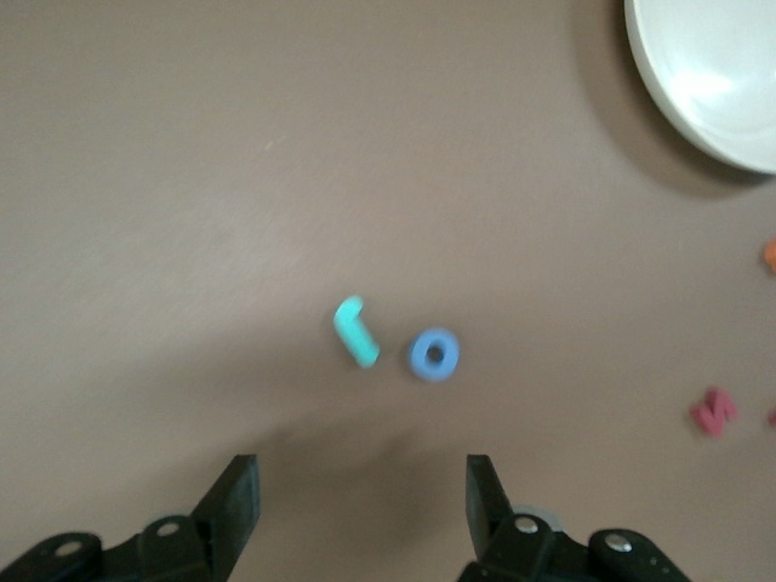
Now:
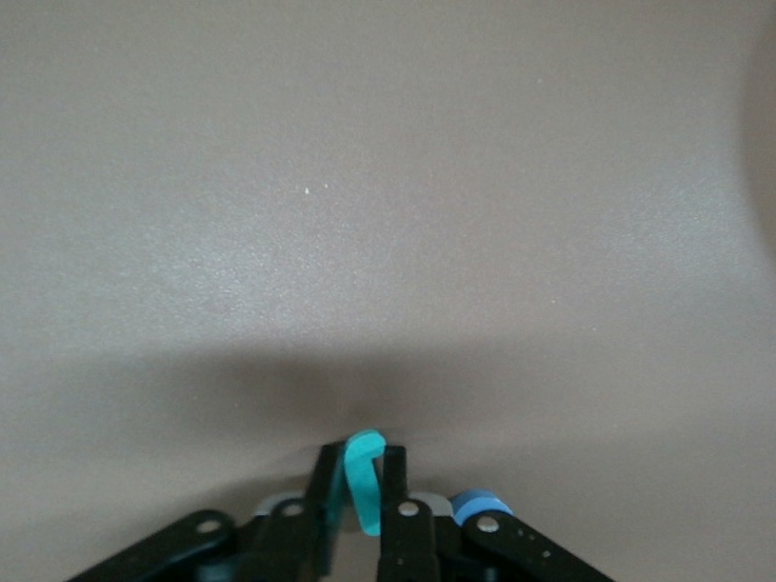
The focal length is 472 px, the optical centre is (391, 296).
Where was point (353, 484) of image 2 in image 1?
[345, 338]
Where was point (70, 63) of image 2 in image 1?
[75, 82]
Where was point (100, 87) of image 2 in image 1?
[100, 97]
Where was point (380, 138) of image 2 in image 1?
[311, 99]
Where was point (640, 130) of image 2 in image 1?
[499, 59]
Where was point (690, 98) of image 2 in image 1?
[531, 28]
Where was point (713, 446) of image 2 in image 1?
[586, 276]
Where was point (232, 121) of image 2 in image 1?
[202, 105]
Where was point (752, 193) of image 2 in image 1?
[587, 92]
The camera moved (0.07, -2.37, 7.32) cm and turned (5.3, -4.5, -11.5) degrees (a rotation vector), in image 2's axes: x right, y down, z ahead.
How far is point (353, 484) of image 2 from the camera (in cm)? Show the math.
Match in image 1: (345, 338)
Lens distortion: small
With the camera's turn undone = (345, 338) rotated by (-5.3, 4.5, 11.5) degrees = (370, 375)
Parallax in y = 375 - 484 = -109 px
Pixels from centre = 375 - 296 = 79 px
Depth = (focal length × move down - pixels from centre × move ahead) / parallax = (472 × (-2.37) - 79 × 7.32) / (-109) = (-1118.64 - 578.28) / (-109) = -1696.92 / (-109) = 15.6 cm
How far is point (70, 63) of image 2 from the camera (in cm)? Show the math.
Match in image 1: (75, 82)
Lens distortion: small
With the camera's turn undone = (75, 82) rotated by (-5.3, 4.5, 11.5) degrees = (177, 91)
Parallax in x = 177 - 70 = 107 px
Pixels from centre = 177 - 391 = -214 px
Depth = (focal length × move right - pixels from centre × move ahead) / parallax = (472 × 0.07 - (-214) × 7.32) / 107 = (33.04 - (-1566.48)) / 107 = 1599.52 / 107 = 14.9 cm
